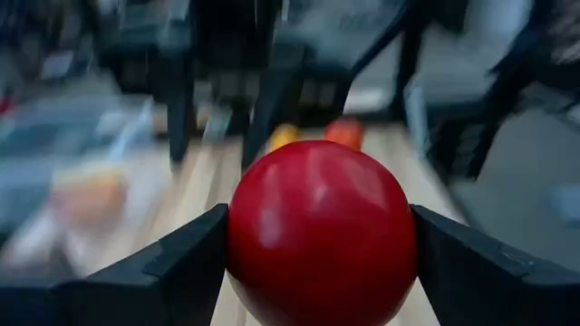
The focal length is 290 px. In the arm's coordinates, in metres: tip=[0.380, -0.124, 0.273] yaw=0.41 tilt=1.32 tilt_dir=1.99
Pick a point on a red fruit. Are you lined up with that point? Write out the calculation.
Red fruit: at (321, 263)
Spot straight below the gripper: (319, 216)
Gap right in the picture: about -0.001 m
Gap up in the picture: about -0.028 m
Picture right, in the arm's axes = (cos(yaw), sin(yaw)) = (cos(0.41), sin(0.41)) = (0.917, 0.399)
Picture up, in the arm's axes = (-sin(yaw), cos(yaw)) = (-0.399, 0.917)
Move = gap right * picture right + gap up * picture up = -0.001 * (0.917, 0.399) + (-0.028) * (-0.399, 0.917) = (0.010, -0.026) m
New position = tip + move = (0.380, -0.124) + (0.010, -0.026) = (0.390, -0.150) m
Distance to move = sqrt(0.010^2 + (-0.026)^2) = 0.028 m
Lined up (within 0.02 m)? 0.028 >= 0.02, so no
